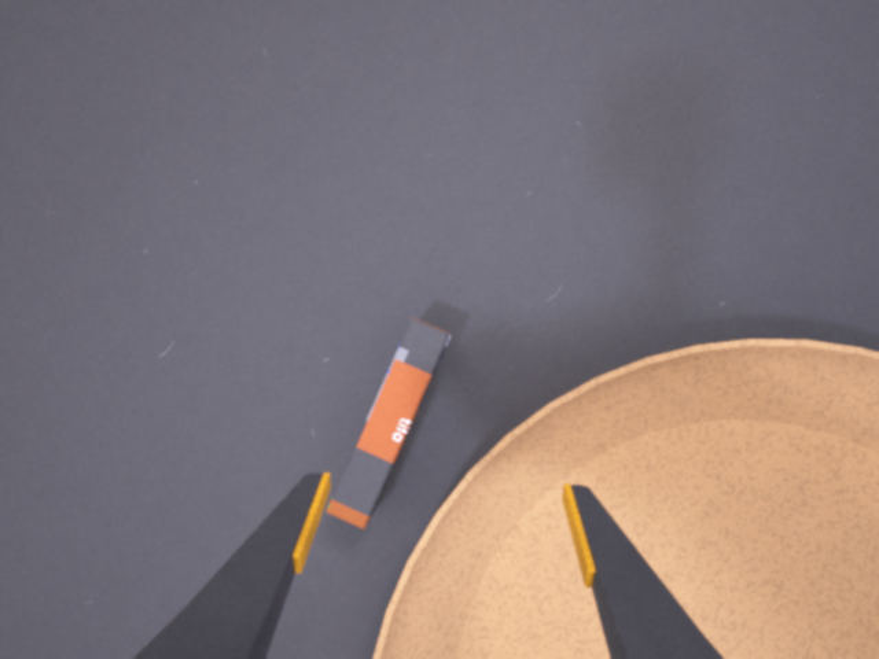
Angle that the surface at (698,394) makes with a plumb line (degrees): 57
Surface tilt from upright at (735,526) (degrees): 90
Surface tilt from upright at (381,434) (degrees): 90
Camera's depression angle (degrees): 86
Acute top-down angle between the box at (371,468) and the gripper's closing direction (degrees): 69
